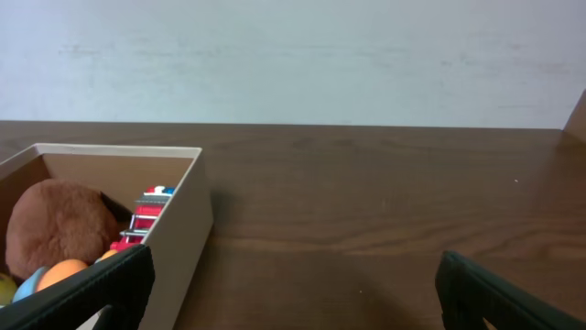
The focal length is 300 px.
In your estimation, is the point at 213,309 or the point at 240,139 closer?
the point at 213,309

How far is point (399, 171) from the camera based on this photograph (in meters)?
0.464

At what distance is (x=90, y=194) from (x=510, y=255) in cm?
44.1

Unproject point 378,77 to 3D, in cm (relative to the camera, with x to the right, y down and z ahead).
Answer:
(16.8, -16.5, 56.6)

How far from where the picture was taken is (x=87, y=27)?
1.728ft

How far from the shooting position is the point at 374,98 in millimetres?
587

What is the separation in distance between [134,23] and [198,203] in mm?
408

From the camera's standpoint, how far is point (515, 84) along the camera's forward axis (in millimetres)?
569

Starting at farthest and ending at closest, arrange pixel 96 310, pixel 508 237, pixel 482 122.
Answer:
pixel 482 122, pixel 508 237, pixel 96 310

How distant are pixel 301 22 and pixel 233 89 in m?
0.177

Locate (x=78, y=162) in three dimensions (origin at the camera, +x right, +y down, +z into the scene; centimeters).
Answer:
(-22.5, -0.1, 31.2)

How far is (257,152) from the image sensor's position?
0.512 meters

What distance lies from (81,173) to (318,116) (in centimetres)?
41.9

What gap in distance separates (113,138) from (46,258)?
359 mm

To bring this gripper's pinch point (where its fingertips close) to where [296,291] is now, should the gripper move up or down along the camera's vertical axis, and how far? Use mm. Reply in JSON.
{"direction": "down", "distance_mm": 86}

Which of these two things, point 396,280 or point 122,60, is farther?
point 122,60

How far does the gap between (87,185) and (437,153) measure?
0.519 metres

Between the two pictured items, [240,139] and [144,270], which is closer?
[144,270]

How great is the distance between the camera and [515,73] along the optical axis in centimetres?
55.9

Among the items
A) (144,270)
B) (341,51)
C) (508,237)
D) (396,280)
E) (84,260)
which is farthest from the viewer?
(341,51)

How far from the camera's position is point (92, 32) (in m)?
0.531

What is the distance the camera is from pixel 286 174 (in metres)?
0.453

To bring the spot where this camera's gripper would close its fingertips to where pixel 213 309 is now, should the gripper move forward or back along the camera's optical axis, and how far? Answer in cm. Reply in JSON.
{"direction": "forward", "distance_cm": 16.9}

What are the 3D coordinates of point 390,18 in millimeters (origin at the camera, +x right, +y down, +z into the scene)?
(175, -252, 514)

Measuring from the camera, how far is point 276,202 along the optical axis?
39.7 cm

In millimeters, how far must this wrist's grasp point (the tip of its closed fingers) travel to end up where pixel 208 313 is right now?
204

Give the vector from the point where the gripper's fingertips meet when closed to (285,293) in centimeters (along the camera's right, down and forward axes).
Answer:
(-0.5, 8.7, 18.4)
